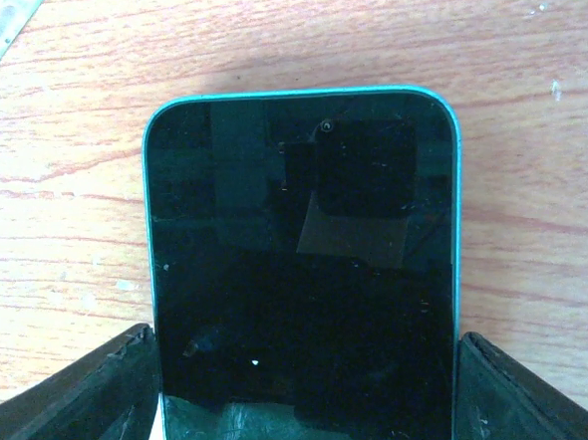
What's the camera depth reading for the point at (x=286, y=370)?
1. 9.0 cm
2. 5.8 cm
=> 1
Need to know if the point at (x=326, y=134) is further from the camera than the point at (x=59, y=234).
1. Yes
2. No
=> 2
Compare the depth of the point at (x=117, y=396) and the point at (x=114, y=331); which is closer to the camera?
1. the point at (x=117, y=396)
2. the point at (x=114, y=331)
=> 1
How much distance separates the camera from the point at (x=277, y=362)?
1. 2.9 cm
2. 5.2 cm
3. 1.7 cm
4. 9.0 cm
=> 4
